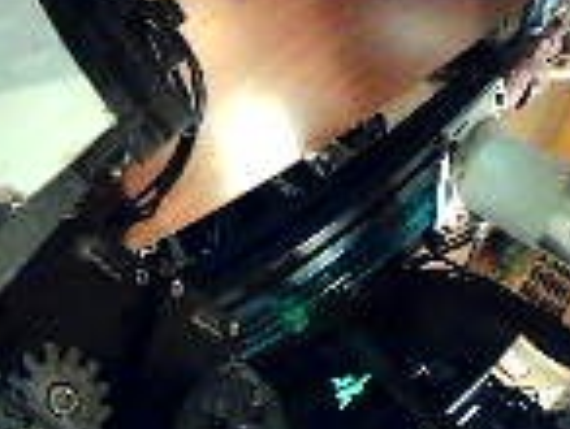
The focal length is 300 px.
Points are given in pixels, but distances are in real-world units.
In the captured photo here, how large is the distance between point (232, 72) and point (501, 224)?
0.332 m

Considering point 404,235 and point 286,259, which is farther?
point 404,235

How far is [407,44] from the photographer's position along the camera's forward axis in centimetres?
10.5

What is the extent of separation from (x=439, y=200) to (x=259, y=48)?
0.309 metres

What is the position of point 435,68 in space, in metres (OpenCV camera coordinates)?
(0.075, -0.064, 0.123)

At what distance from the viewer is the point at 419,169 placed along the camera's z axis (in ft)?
0.912

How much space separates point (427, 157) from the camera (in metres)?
0.273

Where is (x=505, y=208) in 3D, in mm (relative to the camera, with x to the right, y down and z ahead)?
(225, 12, 273)

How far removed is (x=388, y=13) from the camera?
3.56 inches

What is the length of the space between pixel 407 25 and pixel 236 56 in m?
0.076

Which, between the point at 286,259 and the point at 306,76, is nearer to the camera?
the point at 306,76

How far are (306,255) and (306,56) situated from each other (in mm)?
194

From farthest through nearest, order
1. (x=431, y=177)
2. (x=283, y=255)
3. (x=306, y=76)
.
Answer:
(x=431, y=177) > (x=283, y=255) > (x=306, y=76)

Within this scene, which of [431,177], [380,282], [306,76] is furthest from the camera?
[380,282]

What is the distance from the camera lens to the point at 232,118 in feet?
0.282

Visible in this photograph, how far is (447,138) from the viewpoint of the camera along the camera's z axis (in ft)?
0.874

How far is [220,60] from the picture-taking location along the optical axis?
72mm

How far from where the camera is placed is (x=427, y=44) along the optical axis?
111 mm

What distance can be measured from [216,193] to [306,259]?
170 mm

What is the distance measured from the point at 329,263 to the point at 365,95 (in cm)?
19.2

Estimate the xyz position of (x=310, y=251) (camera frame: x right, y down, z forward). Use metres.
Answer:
(0.021, 0.031, 0.251)

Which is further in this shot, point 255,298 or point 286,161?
point 255,298

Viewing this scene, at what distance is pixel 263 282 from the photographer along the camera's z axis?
0.248 metres
